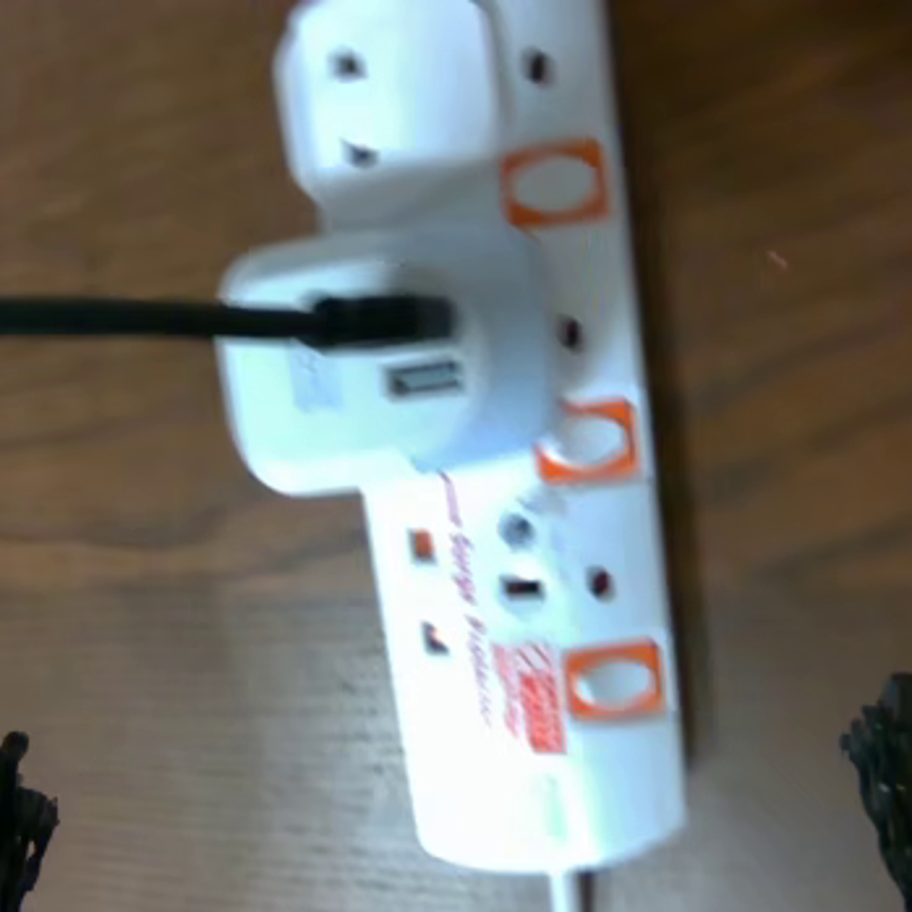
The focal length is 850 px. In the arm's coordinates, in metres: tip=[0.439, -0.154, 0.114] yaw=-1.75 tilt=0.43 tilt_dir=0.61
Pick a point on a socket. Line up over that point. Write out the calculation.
Socket: at (523, 591)
Where the gripper would land: (550, 570)
Error right in the image ≈ -0.006 m
Error up in the image ≈ -0.006 m
Image right, in the arm's axes = (cos(yaw), sin(yaw)) = (cos(-1.75), sin(-1.75)) = (-0.178, -0.984)
Image up, in the arm's axes = (-sin(yaw), cos(yaw)) = (0.984, -0.178)
Move = error right × image right + error up × image up = -0.006 × (-0.178, -0.984) + (-0.006) × (0.984, -0.178) = (-0.005, 0.007) m
Goal = tip + move = (0.439, -0.154) + (-0.005, 0.007) = (0.434, -0.147) m
Length of the move = √((-0.005)² + 0.007²) = 0.009 m
Lined up before the move (within 0.02 m)? 0.009 < 0.02, so yes
